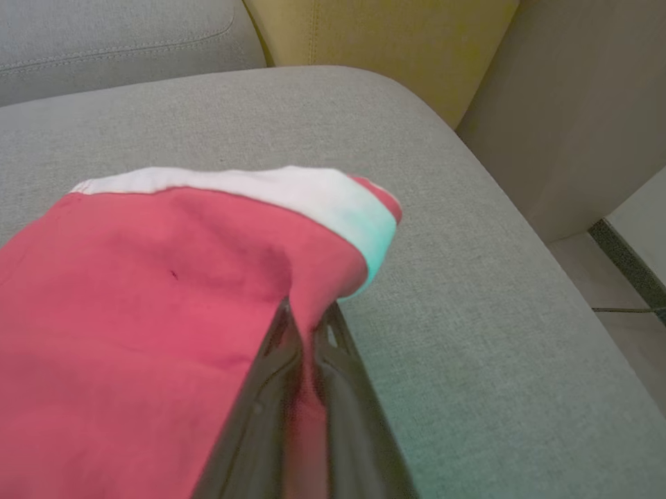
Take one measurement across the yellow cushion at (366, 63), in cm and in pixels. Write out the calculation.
Physical size ≈ 30.7 cm
Edges: (269, 63), (488, 63)
Apparent size = 488 - 269 = 219 px
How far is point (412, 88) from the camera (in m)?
0.463
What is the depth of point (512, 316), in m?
0.190
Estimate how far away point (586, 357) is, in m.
0.180
